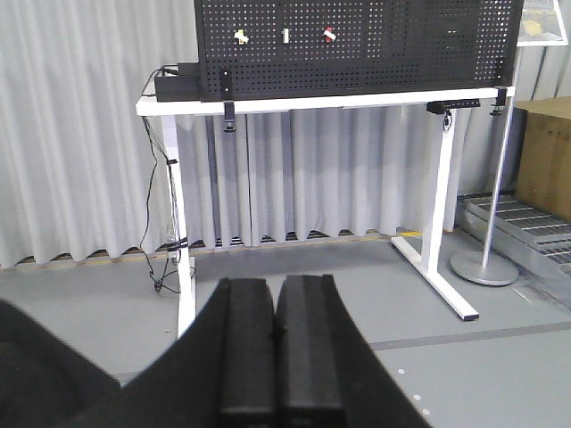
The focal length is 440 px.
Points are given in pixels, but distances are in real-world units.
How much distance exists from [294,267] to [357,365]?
1.971 metres

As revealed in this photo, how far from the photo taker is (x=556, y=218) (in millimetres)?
2023

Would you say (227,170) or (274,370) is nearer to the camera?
(274,370)

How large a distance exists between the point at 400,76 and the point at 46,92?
1.408 m

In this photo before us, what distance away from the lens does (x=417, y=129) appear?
2.165 metres

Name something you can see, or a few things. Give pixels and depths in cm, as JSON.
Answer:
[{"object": "red switch", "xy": [328, 36], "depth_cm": 125.2}]

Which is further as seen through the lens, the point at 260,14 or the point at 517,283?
the point at 517,283

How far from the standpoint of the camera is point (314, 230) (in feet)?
7.583

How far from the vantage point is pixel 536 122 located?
2.086 metres

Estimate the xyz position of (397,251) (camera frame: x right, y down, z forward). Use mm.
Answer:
(596, 274, 2155)

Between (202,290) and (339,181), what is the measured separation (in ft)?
2.802

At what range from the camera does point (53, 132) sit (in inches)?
74.14

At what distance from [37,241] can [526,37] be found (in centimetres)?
215.7

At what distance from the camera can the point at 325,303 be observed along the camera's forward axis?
0.326ft

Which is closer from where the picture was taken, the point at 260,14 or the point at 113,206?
the point at 260,14

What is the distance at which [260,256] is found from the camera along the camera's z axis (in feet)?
7.065

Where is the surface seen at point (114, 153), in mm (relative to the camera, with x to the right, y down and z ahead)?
(-730, -192, 2015)

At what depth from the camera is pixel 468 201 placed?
2.306 metres
